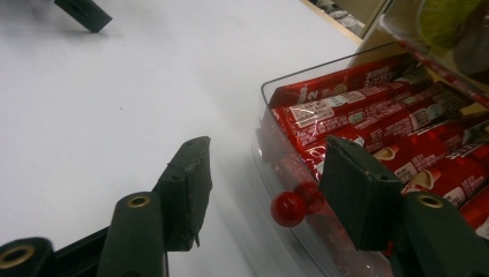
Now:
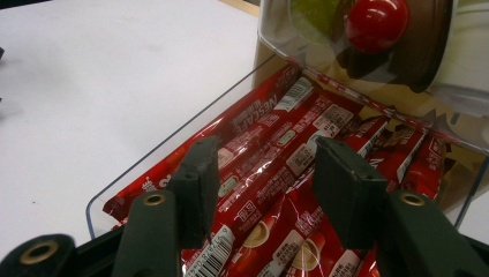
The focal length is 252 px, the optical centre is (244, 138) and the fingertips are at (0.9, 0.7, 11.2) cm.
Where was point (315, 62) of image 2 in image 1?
[435, 55]
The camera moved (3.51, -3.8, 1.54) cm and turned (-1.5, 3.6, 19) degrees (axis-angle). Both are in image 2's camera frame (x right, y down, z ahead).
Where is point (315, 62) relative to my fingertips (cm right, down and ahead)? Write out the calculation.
In image 1: (435, 55)
Lens distortion: small
Corrected for the turn = (435, 55) rotated by (1.5, -3.6, -19) degrees = (377, -2)
Disparity in y = -2 - 62 = -64 px
Pixels from centre = -2 - 138 = -140 px
Depth = (focal length * move down - pixels from centre * move ahead) / disparity = (252 * (-3.8) - (-140) * 1.54) / (-64) = (-957.6 - (-215.6)) / (-64) = -742 / (-64) = 11.6 cm
Right of the camera = (x - centre x) * depth / focal length = (315 - 244) * 11.6 / 252 = 3.3 cm
Down from the camera = (y - centre y) * depth / focal length = (62 - 138) * 11.6 / 252 = -3.5 cm
Offset = (right, down, depth) - fingertips = (3.3, -3.5, 11.6) - (0.9, 0.7, 11.2) = (2.4, -4.2, 0.4) cm
If I closed now, would that point be between the fingertips? no
